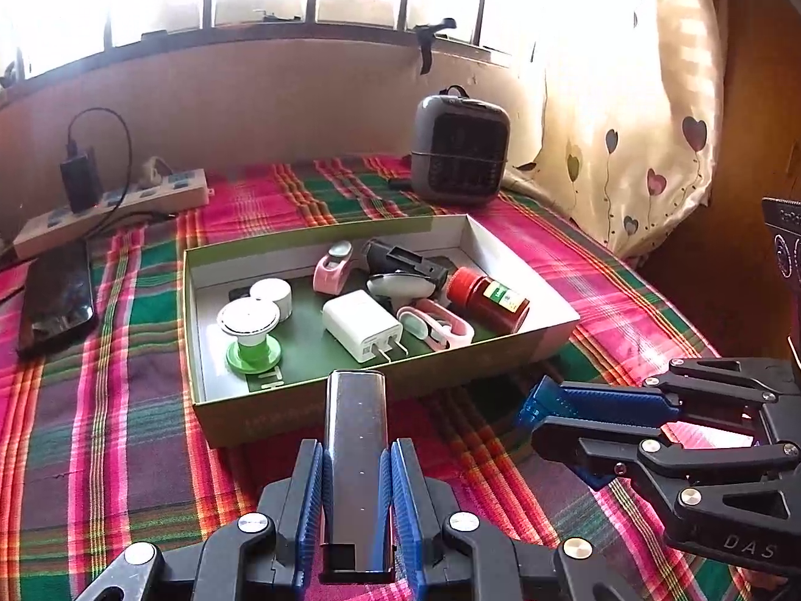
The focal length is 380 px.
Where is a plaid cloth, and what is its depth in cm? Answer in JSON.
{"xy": [74, 455], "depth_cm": 16.5}
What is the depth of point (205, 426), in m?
0.161
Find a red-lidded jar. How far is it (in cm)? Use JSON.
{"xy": [483, 298], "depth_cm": 24.2}
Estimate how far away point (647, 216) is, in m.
0.477
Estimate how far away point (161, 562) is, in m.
0.064
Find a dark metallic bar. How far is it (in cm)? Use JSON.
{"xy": [358, 554], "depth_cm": 9.6}
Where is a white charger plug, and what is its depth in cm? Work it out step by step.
Location: (355, 317)
Opposite edges: (336, 297), (387, 350)
Size in pixels = √((387 - 336)² + (350 - 297)²) = 74 px
Physical size ≈ 4.6 cm
Distance = focal length × physical size / size in pixels = 380 × 4.6 / 74 = 23.6 cm
